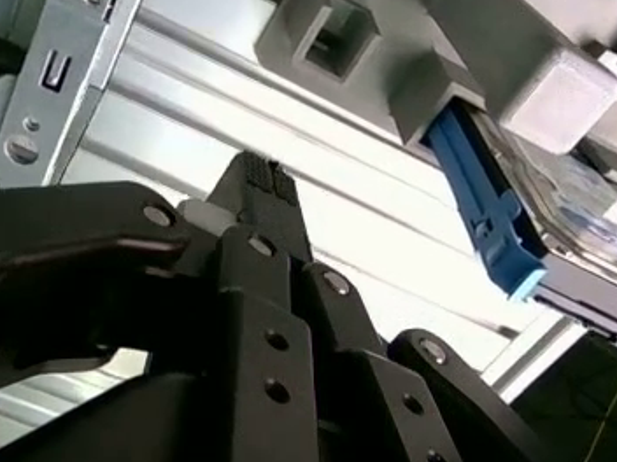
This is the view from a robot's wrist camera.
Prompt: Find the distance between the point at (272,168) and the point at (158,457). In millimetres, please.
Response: The distance is about 99 millimetres.

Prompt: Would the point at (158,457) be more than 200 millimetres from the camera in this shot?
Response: nope

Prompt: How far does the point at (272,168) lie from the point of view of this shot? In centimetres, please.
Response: Estimated at 16.5 centimetres.

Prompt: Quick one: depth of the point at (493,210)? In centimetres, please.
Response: Estimated at 26.5 centimetres.

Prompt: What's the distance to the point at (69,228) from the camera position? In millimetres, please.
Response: 97 millimetres or so.

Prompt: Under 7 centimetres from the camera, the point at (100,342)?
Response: nope

